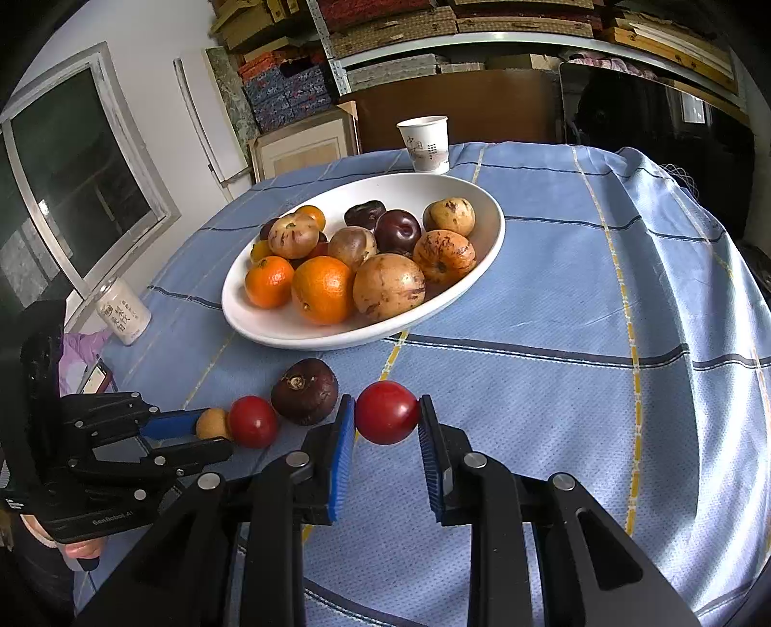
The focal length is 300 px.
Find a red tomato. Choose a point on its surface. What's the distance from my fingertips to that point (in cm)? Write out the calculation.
Where the fingertips would meet: at (390, 410), depth ≈ 12.9 cm
Red tomato: at (386, 414), depth ≈ 11.4 cm
Ahead = object depth - fingertip depth = 11.4 - 12.9 = -1.5 cm
Right of the fingertips ≈ -0.2 cm
Down from the fingertips ≈ -0.3 cm
Straight-line distance = √(ahead² + right² + down²) = √((-1.5)² + (-0.2)² + (-0.3)²) = 1.5 cm
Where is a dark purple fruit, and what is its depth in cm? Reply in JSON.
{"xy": [303, 395], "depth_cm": 16.1}
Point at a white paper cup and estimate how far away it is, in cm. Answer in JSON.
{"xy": [424, 136], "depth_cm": 33.9}
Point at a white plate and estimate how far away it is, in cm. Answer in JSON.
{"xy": [282, 327], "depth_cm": 21.8}
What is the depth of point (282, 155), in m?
1.240
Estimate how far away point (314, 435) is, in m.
0.094
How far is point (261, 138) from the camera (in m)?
1.248
